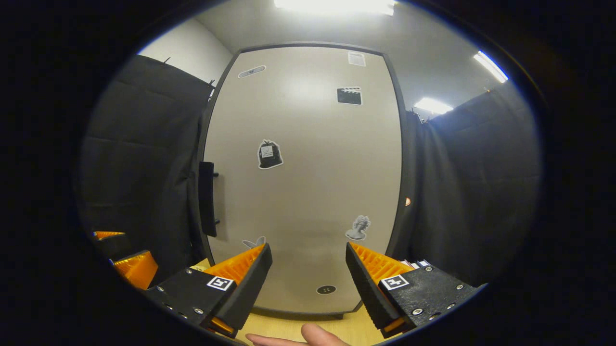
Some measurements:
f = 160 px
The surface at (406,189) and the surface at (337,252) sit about 17.2 cm from each other.
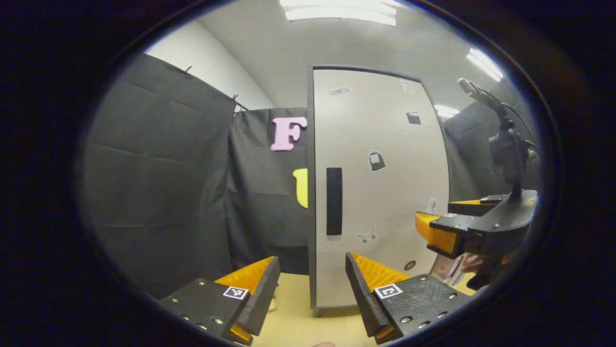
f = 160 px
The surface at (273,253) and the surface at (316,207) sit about 79.1 cm from each other.
